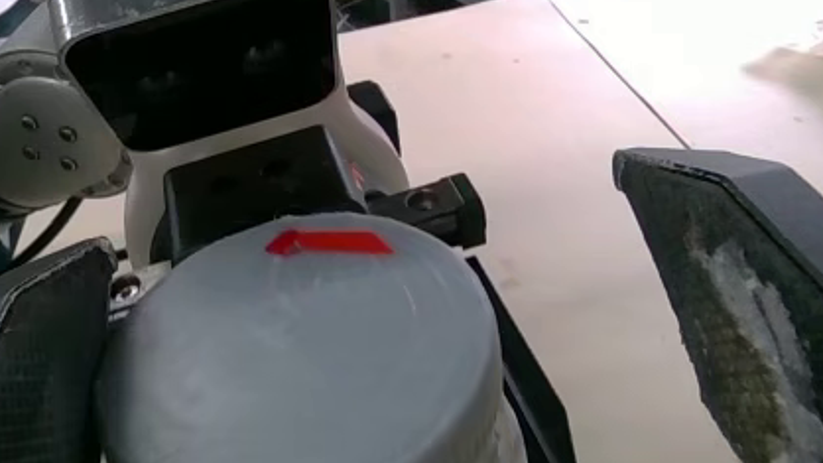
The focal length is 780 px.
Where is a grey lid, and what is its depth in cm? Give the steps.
Position in the image: (298, 406)
Opposite edges: (100, 410), (498, 374)
Span in pixels = √((498 - 100)² + (410 - 374)²) = 400 px
Real span ≈ 4.6 cm
Distance from the camera = focal length × real span / span in pixels = 780 × 4.6 / 400 = 9.0 cm
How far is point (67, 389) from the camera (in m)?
0.08
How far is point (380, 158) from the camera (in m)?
0.16
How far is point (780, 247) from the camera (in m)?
0.07
